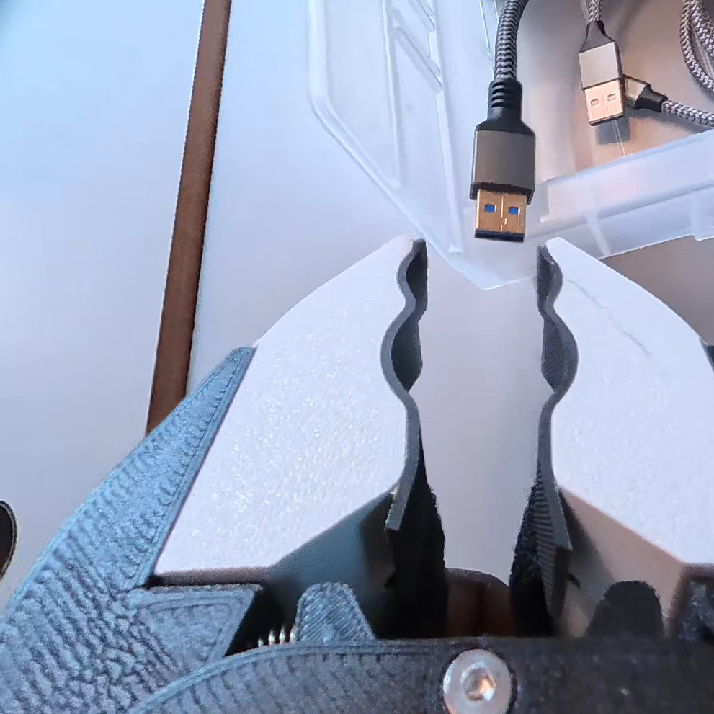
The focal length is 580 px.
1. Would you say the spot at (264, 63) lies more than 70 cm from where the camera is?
no
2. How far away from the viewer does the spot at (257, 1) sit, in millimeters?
290 mm
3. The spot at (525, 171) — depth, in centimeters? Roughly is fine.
13 cm
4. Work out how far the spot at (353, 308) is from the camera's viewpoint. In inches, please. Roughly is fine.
4 in
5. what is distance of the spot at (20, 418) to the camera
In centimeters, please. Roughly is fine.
28 cm
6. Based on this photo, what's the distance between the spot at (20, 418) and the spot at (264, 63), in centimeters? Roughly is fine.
19 cm
